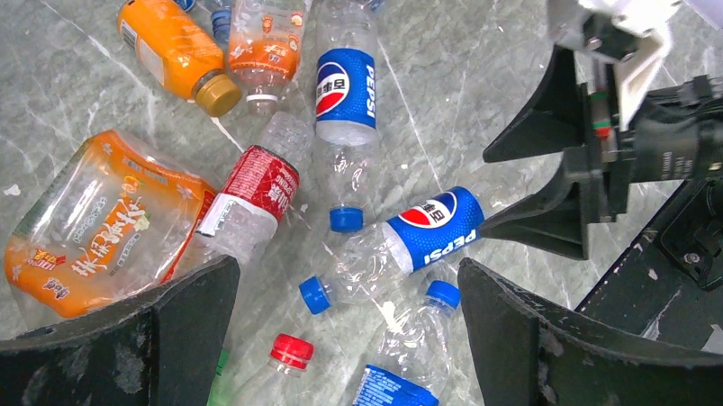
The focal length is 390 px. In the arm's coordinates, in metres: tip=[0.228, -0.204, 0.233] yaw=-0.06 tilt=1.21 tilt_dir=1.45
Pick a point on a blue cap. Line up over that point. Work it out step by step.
Blue cap: at (311, 288)
Where the gripper would land: (322, 308)
Error right in the picture ~ -0.010 m
Error up in the picture ~ 0.015 m
Picture right, in the arm's axes = (cos(yaw), sin(yaw)) = (cos(-0.06), sin(-0.06)) = (0.998, -0.060)
Picture up, in the arm's axes = (-sin(yaw), cos(yaw)) = (0.060, 0.998)
Move = error right * picture right + error up * picture up = -0.010 * (0.998, -0.060) + 0.015 * (0.060, 0.998) = (-0.009, 0.016) m
Target = tip + move = (0.228, -0.204) + (-0.009, 0.016) = (0.219, -0.188) m
Distance to move = sqrt((-0.009)**2 + 0.016**2) = 0.018 m
Already lined up (within 0.02 m)? 0.018 < 0.02, so yes
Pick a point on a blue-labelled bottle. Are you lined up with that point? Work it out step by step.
Blue-labelled bottle: at (399, 245)
Where the gripper would land: (322, 308)
Error right in the picture ~ 0.061 m
Error up in the picture ~ 0.052 m
Picture right, in the arm's axes = (cos(yaw), sin(yaw)) = (cos(-0.06), sin(-0.06)) = (0.998, -0.060)
Picture up, in the arm's axes = (-sin(yaw), cos(yaw)) = (0.060, 0.998)
Move = error right * picture right + error up * picture up = 0.061 * (0.998, -0.060) + 0.052 * (0.060, 0.998) = (0.064, 0.048) m
Target = tip + move = (0.228, -0.204) + (0.064, 0.048) = (0.292, -0.156) m
Distance to move = sqrt(0.064**2 + 0.048**2) = 0.080 m
Lined up (within 0.02 m)? 0.080 >= 0.02, so no
